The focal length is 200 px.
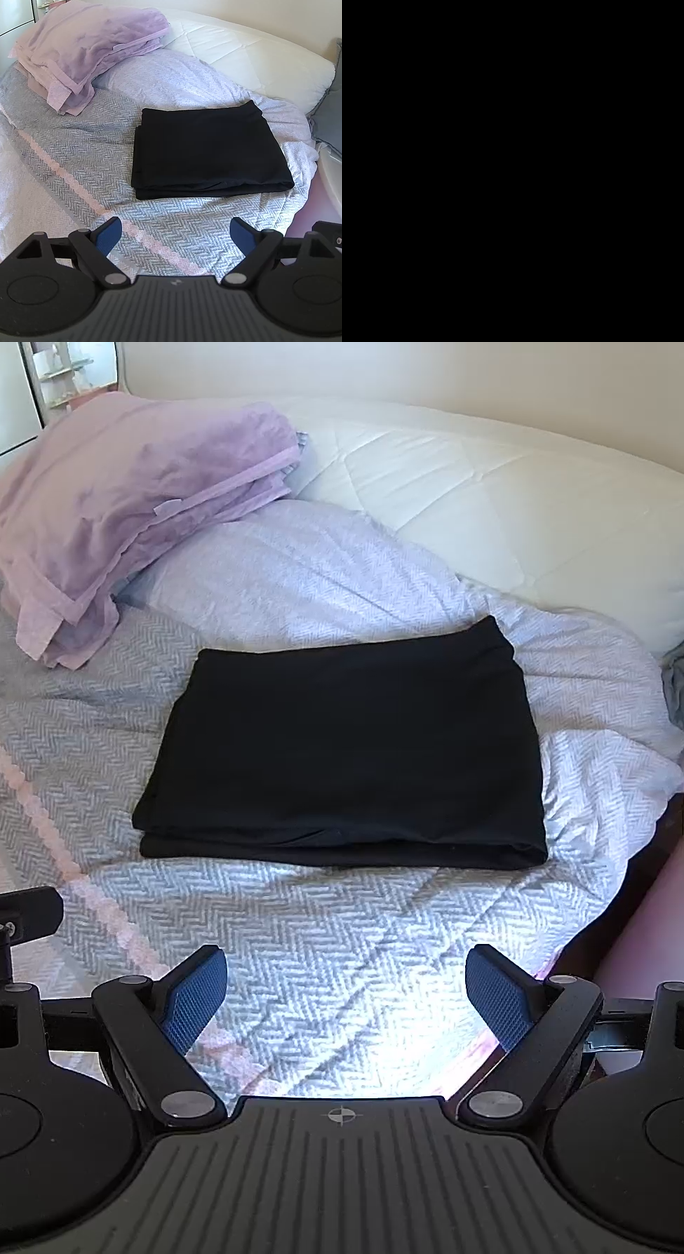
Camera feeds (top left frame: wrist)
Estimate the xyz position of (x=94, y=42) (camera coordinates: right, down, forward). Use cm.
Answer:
(-21.8, -35.9, 46.6)

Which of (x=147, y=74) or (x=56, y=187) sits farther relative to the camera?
(x=147, y=74)

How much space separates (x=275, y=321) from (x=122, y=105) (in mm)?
563

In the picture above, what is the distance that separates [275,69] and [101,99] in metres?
0.544

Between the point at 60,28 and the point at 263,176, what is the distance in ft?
2.646

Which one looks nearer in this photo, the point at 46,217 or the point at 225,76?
the point at 46,217

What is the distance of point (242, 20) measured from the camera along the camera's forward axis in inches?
24.09

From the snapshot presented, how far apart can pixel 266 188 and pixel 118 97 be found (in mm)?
451

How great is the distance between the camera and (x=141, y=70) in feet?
1.871

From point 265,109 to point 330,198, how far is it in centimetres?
33.6

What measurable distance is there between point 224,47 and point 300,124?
1.142 feet

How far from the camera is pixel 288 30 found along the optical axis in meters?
0.541

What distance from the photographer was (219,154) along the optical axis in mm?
448

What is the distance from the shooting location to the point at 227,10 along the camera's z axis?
0.614 metres

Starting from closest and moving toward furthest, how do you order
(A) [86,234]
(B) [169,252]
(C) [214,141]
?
(A) [86,234]
(B) [169,252]
(C) [214,141]

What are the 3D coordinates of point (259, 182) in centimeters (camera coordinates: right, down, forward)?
(18.4, 2.3, 40.4)

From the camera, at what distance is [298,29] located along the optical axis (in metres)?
0.513

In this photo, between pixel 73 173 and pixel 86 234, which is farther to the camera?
pixel 73 173

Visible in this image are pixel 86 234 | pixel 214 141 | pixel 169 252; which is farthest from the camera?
pixel 214 141

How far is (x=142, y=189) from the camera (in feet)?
1.337

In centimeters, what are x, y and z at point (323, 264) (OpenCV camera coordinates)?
(5.8, 3.6, 5.6)

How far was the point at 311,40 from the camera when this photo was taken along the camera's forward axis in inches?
20.14

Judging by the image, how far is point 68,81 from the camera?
1.506 ft
